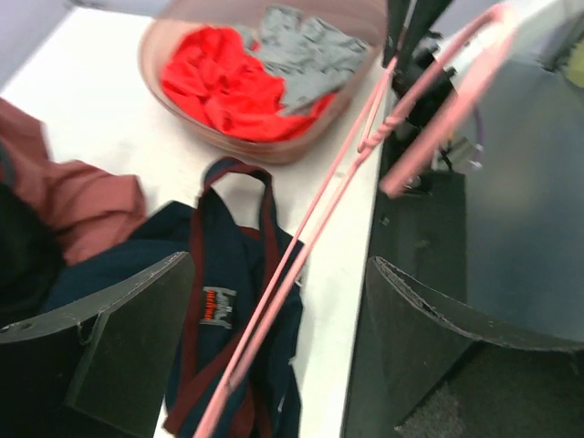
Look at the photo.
farther from camera (the spot at (221,359) vs the spot at (363,185)): spot at (363,185)
the spot at (145,132) vs the spot at (54,318) farther: spot at (145,132)
farther one between the spot at (163,210) and the spot at (453,389): spot at (163,210)
the spot at (225,282) observed depth (millimetres): 391
the spot at (145,132) to the spot at (54,318) dist (millimetres): 582
estimated 3D distance, the spot at (163,210) to the spot at (221,359) (millimetres): 209
